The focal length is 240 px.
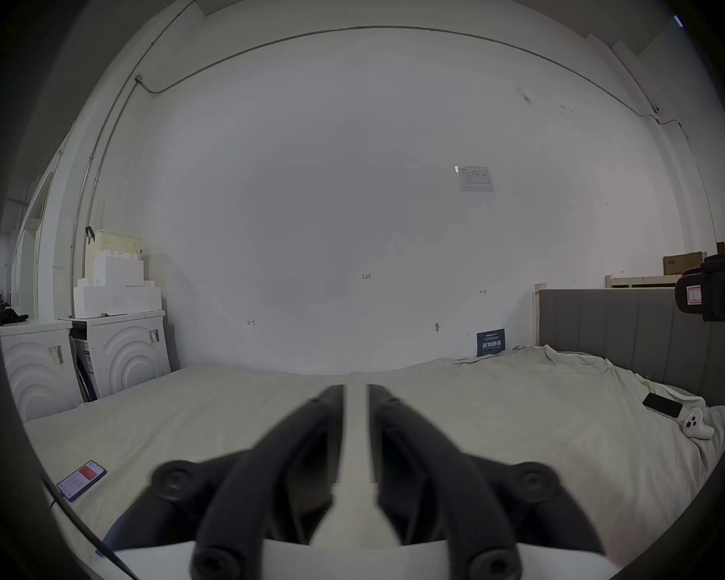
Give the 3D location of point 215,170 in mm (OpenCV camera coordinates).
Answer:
(-940, -769, 1183)

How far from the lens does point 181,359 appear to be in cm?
119.3

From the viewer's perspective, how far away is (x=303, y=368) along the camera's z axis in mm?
1164

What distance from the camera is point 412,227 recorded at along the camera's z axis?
1153 mm

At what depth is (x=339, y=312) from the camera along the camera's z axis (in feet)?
3.810

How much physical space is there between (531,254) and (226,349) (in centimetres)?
185.3

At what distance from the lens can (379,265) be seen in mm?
1157

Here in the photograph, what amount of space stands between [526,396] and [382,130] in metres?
1.438

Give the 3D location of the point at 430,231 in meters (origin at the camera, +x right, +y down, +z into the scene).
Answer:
(0.349, -0.300, 1.151)

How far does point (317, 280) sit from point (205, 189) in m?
0.970

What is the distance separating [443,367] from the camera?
1.012 metres

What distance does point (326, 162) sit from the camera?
45.76 inches

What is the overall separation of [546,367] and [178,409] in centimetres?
138.4

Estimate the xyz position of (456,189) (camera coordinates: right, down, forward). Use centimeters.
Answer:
(52.0, -54.9, 114.5)

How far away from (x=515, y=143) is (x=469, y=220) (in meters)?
0.729

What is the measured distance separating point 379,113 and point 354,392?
1.489m

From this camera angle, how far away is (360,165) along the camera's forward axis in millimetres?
1158

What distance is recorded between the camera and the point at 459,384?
0.793 meters
